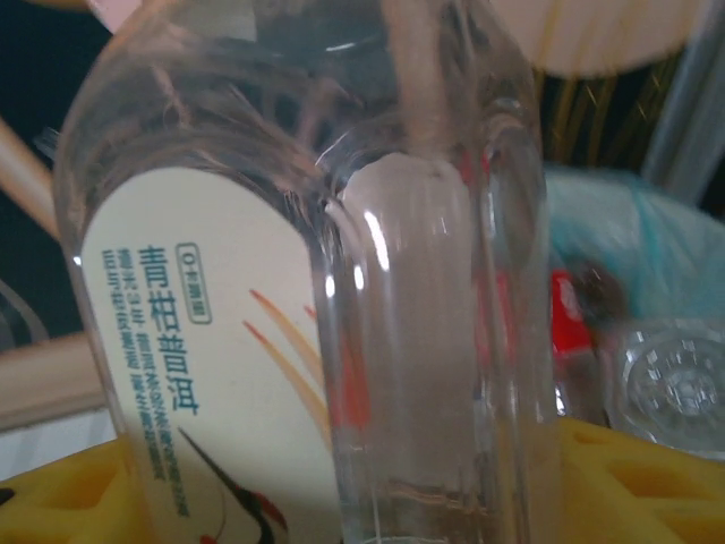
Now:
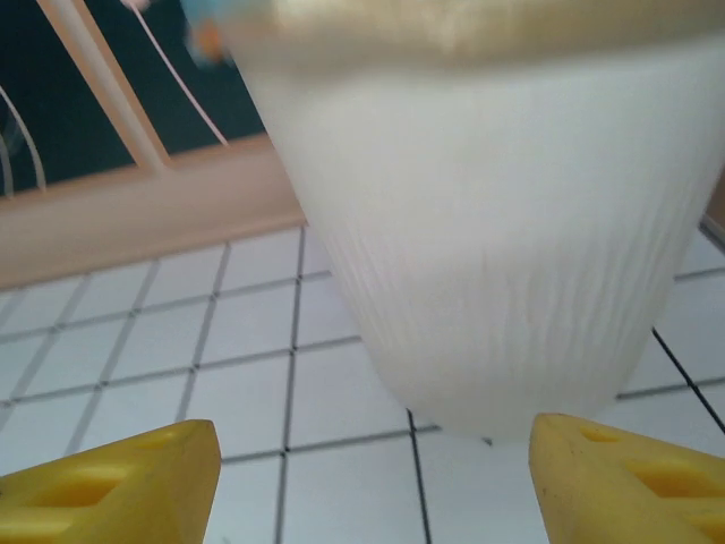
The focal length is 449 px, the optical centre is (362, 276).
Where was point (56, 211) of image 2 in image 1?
[57, 359]
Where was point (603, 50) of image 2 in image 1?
out of view
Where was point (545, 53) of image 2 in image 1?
out of view
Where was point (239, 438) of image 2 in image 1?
out of view
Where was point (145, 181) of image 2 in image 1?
hidden
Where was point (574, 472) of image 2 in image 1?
on the gripper
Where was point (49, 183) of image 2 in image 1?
[51, 337]
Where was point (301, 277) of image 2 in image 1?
hidden
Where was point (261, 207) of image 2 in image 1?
hidden
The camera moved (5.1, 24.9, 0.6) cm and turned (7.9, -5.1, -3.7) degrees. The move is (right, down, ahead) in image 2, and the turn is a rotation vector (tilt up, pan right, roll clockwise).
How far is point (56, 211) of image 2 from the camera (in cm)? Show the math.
In image 1: (57, 359)
Lens distortion: small
Corrected for the turn = (57, 359) rotated by (-7.9, 5.1, 3.7) degrees = (97, 400)
Parallax in y = 400 - 211 = 189 px
Pixels from centre = 400 - 276 = 124 px
Depth = (focal length * move down - pixels from centre * move ahead) / parallax = (449 * 24.9 - 124 * 0.6) / 189 = (11180.1 - 74.4) / 189 = 11105.7 / 189 = 58.8 cm
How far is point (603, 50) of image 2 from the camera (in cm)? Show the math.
In image 1: out of view, so can't triangulate
Depth by eye ~ 12.6 cm
